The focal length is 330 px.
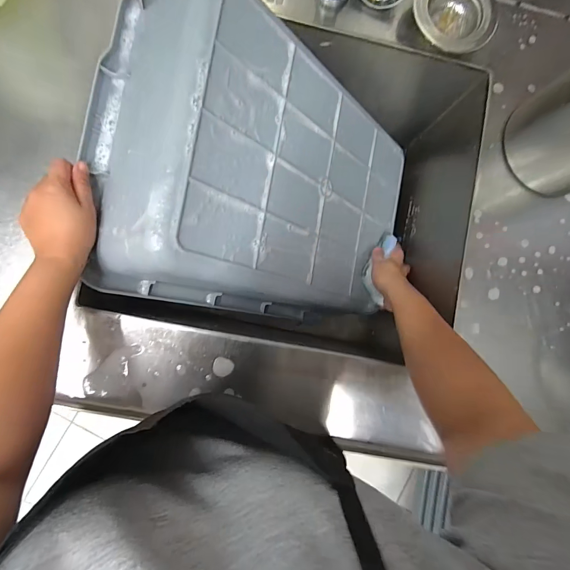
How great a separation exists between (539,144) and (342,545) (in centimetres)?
49.8

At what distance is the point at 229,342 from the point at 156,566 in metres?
0.264

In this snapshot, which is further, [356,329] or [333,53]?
[356,329]

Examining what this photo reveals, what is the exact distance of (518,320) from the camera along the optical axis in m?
0.450

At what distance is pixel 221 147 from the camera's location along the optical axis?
33.1 cm

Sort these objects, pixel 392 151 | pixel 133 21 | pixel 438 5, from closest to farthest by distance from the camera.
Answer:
pixel 133 21
pixel 438 5
pixel 392 151

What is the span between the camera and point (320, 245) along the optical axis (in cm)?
45.8

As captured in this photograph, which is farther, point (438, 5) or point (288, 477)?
point (438, 5)

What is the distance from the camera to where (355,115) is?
50.0 cm

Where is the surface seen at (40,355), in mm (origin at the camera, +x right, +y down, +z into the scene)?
(-220, 63, 282)

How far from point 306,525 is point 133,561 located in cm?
7.9

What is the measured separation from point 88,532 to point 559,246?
583 millimetres

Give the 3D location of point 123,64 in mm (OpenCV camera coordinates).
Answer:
(-195, -265, 385)

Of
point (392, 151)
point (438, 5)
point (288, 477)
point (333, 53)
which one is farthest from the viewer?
point (392, 151)

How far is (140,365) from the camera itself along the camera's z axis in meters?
0.382

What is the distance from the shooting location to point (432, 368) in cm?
34.5

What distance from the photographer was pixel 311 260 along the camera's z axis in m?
0.447

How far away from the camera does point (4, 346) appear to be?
26.2 cm

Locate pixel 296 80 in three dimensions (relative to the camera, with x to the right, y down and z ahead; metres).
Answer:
(0.013, -0.247, 0.400)

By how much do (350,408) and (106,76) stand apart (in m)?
0.657

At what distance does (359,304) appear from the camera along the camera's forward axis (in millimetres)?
548

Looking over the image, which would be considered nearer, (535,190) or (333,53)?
(535,190)

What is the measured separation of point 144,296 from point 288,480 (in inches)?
12.84
